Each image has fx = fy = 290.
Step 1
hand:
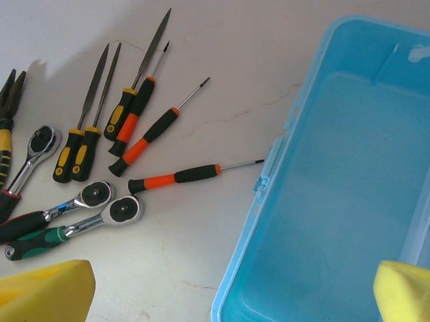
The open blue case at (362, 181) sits 0.21 m from the gripper's fingertips.
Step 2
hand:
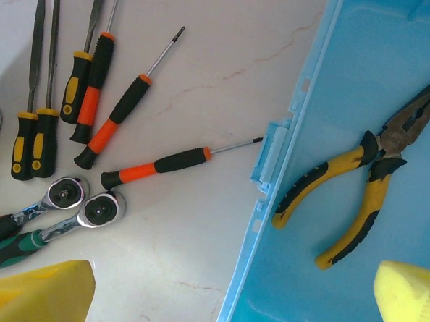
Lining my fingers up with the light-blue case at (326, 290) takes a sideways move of 0.07 m to the right.
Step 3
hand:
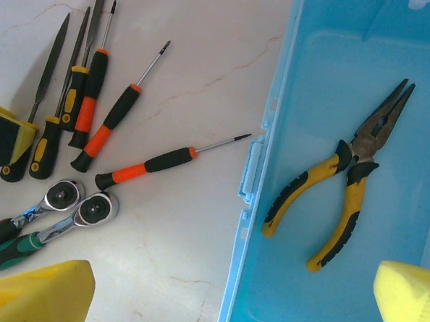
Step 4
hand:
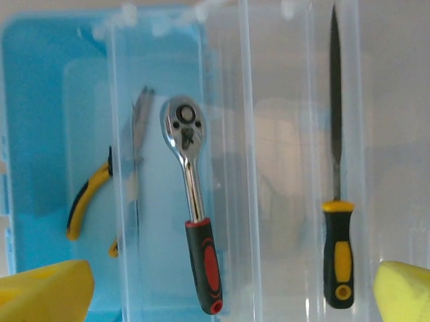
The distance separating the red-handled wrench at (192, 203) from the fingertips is 0.10 m.
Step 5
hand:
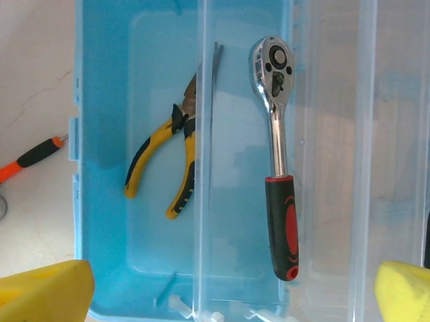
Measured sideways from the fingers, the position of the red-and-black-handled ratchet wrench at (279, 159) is 0.03 m to the right.
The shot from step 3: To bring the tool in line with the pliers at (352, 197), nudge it right.
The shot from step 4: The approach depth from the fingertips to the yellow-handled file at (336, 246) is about 0.06 m.
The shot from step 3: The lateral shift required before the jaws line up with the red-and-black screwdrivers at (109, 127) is 0.11 m to the left.
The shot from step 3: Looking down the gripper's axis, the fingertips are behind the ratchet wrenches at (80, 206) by 0.14 m.
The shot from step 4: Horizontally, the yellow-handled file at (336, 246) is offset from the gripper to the right.
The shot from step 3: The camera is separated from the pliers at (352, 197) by 0.21 m.
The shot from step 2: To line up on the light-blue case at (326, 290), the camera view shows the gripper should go down.
